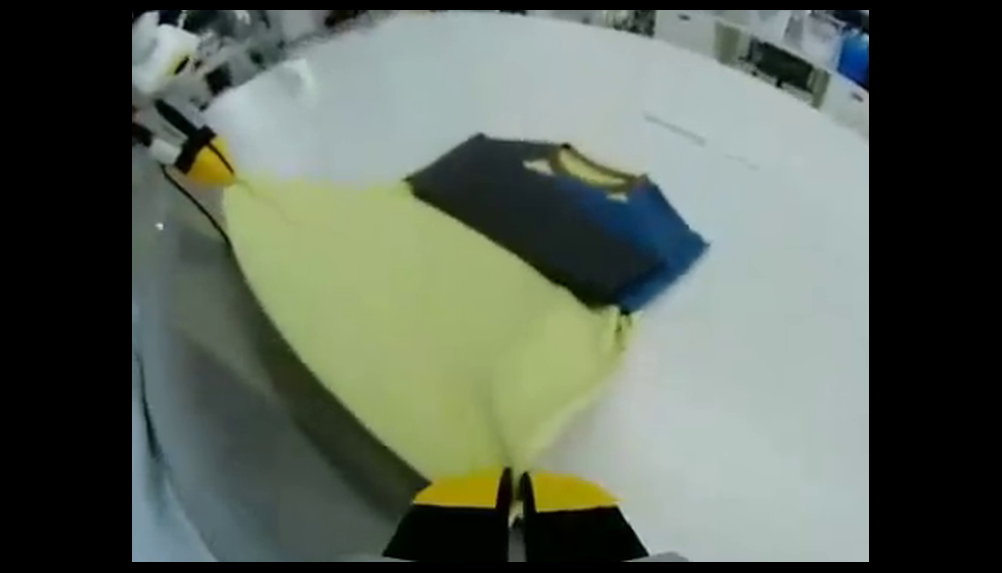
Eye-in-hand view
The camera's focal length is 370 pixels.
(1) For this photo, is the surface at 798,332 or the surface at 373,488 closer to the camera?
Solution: The surface at 373,488.
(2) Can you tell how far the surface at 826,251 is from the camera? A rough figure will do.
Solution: ~34 centimetres.
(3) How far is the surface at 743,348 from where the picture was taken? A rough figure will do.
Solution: ~28 centimetres.
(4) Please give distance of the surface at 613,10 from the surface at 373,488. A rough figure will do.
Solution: ~352 centimetres.
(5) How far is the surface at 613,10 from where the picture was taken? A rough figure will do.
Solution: ~242 centimetres.
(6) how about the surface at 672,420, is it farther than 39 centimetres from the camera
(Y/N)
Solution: N.
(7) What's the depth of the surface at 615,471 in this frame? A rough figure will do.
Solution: ~23 centimetres.
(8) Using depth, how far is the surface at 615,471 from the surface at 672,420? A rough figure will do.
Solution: ~6 centimetres.
